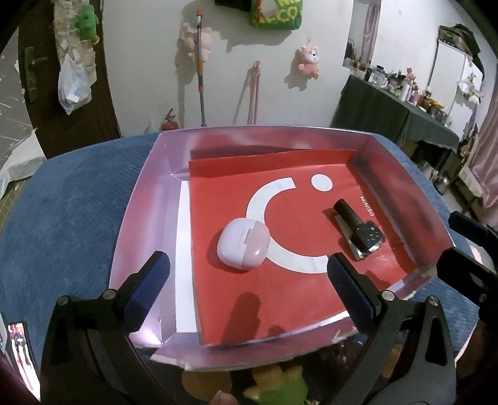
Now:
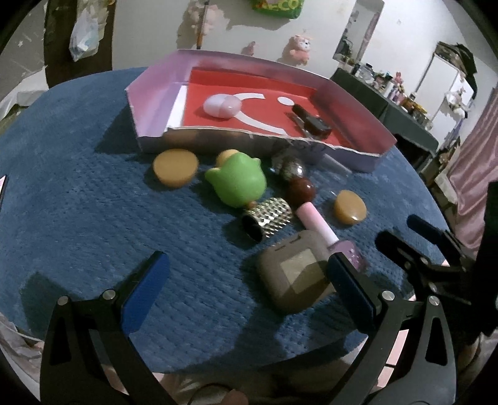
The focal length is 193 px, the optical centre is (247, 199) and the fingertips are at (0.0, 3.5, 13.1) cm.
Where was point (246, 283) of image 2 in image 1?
out of view
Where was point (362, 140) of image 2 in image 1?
[419, 237]
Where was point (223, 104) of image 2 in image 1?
[246, 253]
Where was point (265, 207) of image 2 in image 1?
out of view
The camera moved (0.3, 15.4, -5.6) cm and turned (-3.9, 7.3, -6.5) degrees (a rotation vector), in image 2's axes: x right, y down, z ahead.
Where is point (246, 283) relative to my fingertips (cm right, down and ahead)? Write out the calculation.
In image 1: out of view, so can't triangulate
Estimated depth: about 12.1 cm
Right of the camera: about 0.0 cm
Down from the camera: about 5.7 cm
Offset = (right, down, depth) - fingertips = (0.0, 5.7, 12.1) - (0.0, 3.5, 13.1) = (0.0, 2.2, -1.0) cm
Between the fingers? no
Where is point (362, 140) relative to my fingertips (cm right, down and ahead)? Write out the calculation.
In image 1: (419, 237)
Lens distortion: too large to triangulate
Estimated depth: about 26.4 cm
Right of the camera: about 18.9 cm
Down from the camera: about -9.5 cm
Offset = (right, down, depth) - fingertips = (18.9, -9.5, 26.4) - (0.0, 3.5, 13.1) = (18.9, -13.0, 13.3) cm
Between the fingers? no
